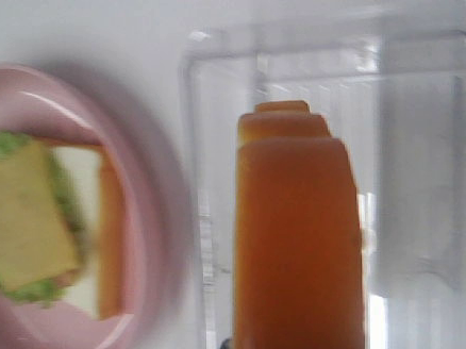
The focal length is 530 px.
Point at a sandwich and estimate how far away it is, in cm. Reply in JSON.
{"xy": [34, 204], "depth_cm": 33.1}
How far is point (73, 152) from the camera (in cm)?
31.8
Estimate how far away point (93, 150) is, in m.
0.314
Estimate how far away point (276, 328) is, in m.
0.074
